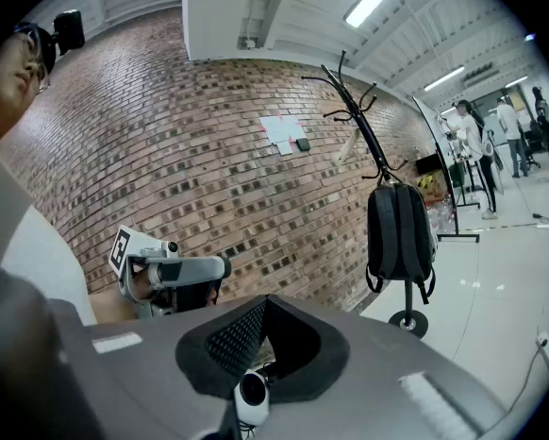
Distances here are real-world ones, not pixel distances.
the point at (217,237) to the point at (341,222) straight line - 84.1cm.
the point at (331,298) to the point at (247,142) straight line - 120.4cm.
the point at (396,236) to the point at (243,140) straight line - 94.8cm.
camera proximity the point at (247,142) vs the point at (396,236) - The point at (396,236).
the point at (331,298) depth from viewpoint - 91.3cm.
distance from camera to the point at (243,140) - 80.6cm.
